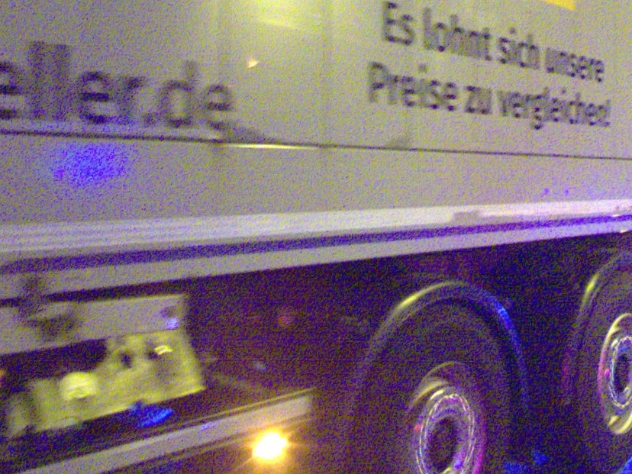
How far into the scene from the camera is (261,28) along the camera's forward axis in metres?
1.93

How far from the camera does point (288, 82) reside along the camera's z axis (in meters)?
2.02

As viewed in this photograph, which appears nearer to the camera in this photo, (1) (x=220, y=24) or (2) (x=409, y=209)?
(1) (x=220, y=24)

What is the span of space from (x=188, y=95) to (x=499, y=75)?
151 centimetres

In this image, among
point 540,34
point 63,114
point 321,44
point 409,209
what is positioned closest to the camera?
point 63,114

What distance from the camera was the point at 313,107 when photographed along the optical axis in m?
2.05

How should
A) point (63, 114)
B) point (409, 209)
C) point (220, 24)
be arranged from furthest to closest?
1. point (409, 209)
2. point (220, 24)
3. point (63, 114)

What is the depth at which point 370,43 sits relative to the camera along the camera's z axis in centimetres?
241

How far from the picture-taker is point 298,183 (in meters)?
2.07

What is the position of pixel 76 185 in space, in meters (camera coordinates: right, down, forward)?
(-0.52, -0.11, 1.61)

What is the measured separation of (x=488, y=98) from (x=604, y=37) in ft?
3.58

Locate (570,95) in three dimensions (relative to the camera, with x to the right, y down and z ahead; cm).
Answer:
(104, -57, 322)

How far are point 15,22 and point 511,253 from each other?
2866mm

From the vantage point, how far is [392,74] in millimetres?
2324

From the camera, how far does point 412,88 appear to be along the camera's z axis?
2433 millimetres

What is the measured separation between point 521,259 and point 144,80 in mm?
2744

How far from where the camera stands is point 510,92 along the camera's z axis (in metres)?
2.90

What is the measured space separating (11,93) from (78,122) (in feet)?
0.74

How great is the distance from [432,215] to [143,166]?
120 cm

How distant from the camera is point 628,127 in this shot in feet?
12.4

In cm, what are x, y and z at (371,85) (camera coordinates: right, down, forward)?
(17, -47, 240)

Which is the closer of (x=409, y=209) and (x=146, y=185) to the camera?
(x=146, y=185)
